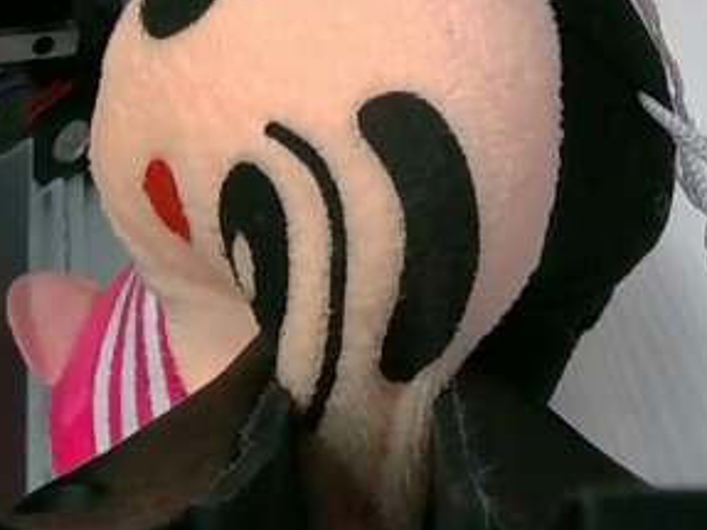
Question: distance from camera to the spot at pixel [592, 72]?
Answer: 11.8 cm

Question: If I'm looking through this camera, how far away is the spot at pixel [16, 92]?
Answer: 65.9 cm

Question: Compared with the spot at pixel [464, 3], is the spot at pixel [3, 366] closer to the camera?
Answer: no

Question: Compute the depth of the spot at pixel [397, 518] in camera coordinates.
Answer: 11.8 cm

